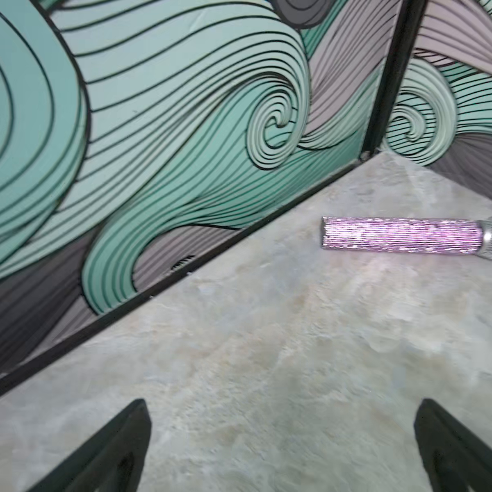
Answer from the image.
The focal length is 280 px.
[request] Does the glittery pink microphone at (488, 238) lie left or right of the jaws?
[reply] Right
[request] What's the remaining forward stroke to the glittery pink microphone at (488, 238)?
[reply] 0.230 metres
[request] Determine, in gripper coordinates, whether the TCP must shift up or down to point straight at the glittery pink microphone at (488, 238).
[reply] Down
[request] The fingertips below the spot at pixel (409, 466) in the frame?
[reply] No
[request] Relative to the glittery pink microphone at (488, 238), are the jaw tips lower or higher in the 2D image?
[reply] Lower
